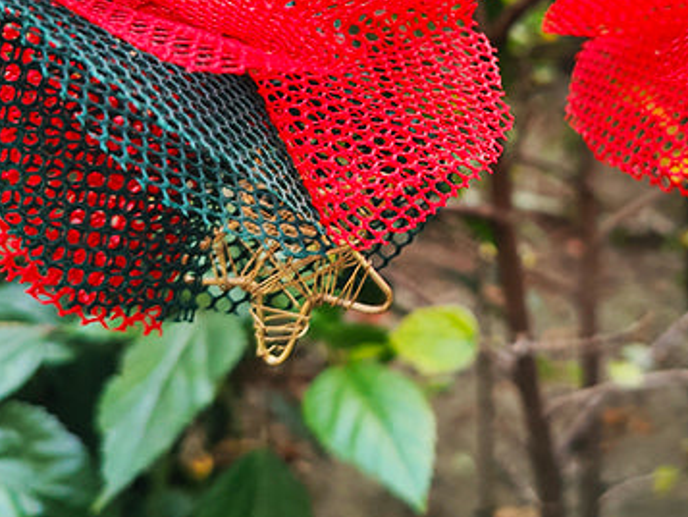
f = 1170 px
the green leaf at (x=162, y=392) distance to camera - 389 mm
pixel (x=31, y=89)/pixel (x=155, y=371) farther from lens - pixel (x=155, y=371)
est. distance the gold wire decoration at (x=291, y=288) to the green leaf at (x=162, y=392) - 168 mm
